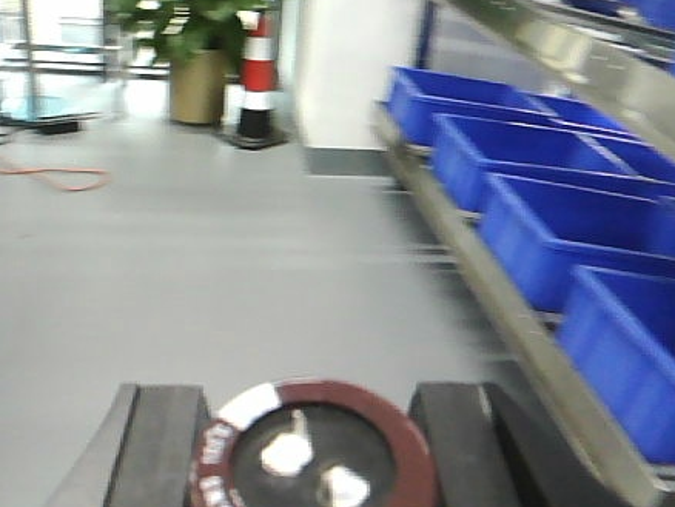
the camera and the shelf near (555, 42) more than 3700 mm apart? no
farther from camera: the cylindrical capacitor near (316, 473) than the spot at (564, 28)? no
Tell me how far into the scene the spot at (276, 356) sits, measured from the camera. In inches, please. around 73.3 in
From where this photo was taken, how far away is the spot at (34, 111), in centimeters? around 303.7 cm
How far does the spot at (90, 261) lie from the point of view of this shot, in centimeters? around 216.2 cm
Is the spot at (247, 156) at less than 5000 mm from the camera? yes
